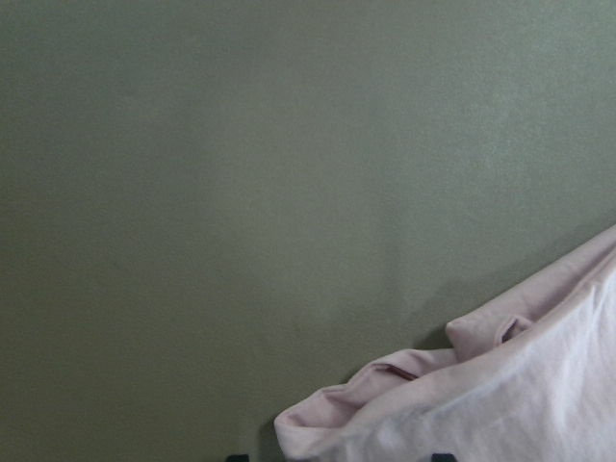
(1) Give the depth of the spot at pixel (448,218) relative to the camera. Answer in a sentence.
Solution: The distance between the lens and the spot at pixel (448,218) is 17.9 centimetres.
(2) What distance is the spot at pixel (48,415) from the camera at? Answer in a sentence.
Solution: The estimated depth of the spot at pixel (48,415) from the camera is 15.6 centimetres.
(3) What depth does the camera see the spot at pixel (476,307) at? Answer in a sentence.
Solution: From where the picture was taken, the spot at pixel (476,307) is about 17.6 centimetres away.
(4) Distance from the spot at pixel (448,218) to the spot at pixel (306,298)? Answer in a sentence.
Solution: The actual distance between the spot at pixel (306,298) and the spot at pixel (448,218) is close to 6.5 centimetres.
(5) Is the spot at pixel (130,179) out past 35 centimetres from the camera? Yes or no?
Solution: no
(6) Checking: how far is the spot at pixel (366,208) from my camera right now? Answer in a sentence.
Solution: The spot at pixel (366,208) has a depth from the camera of 17.7 centimetres.
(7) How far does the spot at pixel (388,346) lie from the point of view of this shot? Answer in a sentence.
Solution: By my estimate, the spot at pixel (388,346) is 17.0 centimetres from the camera.
